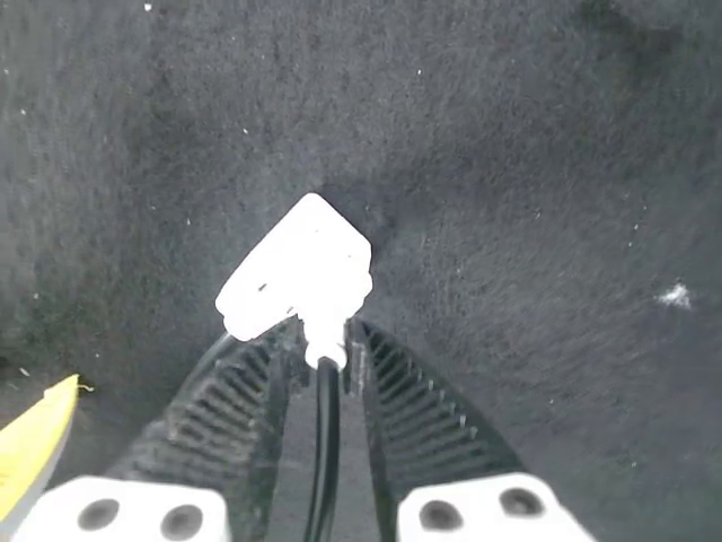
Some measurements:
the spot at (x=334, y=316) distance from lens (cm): 13.3
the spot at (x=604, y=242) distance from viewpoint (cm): 17.0
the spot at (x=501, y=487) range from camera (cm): 7.7
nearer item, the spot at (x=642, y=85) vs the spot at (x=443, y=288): spot at (x=642, y=85)
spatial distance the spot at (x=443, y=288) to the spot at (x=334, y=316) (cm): 6.0
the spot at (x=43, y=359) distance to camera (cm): 20.6
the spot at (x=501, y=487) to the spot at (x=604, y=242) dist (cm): 11.8
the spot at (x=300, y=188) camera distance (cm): 17.1
